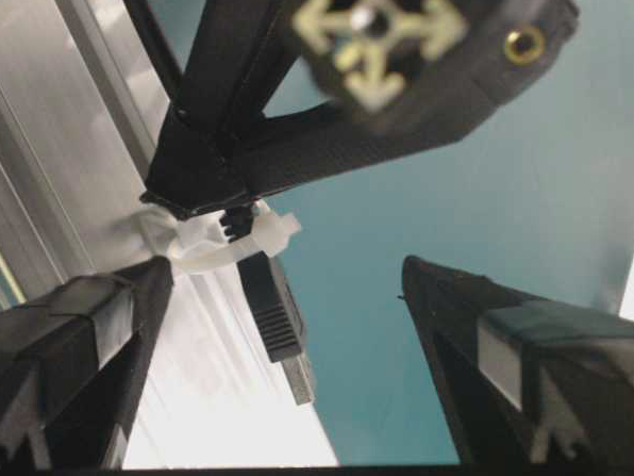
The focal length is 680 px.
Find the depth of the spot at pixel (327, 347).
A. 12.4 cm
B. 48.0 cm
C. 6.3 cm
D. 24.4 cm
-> D
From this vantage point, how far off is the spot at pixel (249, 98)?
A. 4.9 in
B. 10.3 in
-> A
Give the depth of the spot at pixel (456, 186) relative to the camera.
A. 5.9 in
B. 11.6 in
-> B
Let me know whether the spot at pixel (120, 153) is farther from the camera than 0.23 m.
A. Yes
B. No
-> B
